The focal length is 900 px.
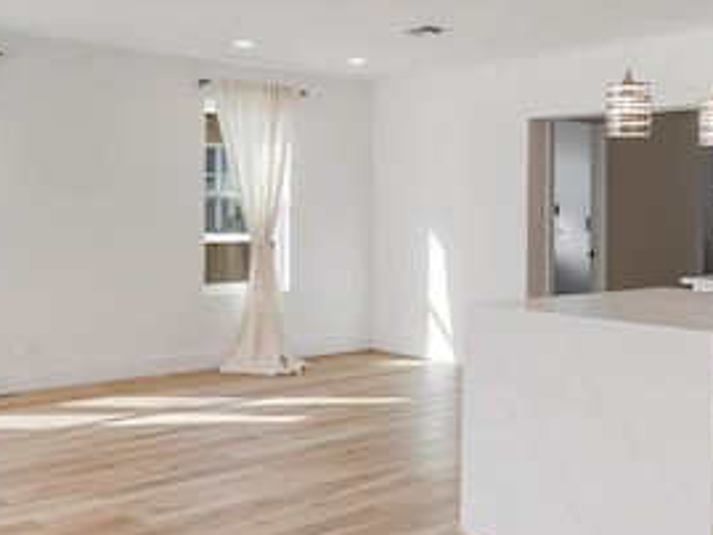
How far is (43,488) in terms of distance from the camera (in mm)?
4115

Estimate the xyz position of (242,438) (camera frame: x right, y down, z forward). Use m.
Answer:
(-0.66, 0.96, 5.13)

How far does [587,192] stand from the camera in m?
8.25

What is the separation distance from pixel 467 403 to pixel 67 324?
3.59 meters

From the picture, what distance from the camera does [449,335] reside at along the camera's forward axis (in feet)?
25.5

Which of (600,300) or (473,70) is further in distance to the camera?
(473,70)

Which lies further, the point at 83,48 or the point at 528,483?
the point at 83,48

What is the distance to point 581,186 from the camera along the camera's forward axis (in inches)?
326

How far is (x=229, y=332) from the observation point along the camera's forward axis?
7322 millimetres

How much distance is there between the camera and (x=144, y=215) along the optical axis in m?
6.69

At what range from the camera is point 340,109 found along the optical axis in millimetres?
8016

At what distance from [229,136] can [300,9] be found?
6.31ft

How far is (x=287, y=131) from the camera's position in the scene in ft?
24.2

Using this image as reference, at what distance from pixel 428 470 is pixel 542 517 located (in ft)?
3.89

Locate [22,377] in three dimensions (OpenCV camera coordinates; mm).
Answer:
(-2316, 763, 6057)

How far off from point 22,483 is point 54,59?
3208 mm

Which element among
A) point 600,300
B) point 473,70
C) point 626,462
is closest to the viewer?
point 626,462

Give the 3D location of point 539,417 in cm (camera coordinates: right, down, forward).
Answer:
(66, 55, 351)

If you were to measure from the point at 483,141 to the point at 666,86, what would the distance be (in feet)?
5.03

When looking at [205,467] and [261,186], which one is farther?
[261,186]

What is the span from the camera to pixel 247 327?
282 inches

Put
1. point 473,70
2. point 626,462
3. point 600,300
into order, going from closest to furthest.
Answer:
1. point 626,462
2. point 600,300
3. point 473,70

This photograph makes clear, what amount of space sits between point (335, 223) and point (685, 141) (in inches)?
138
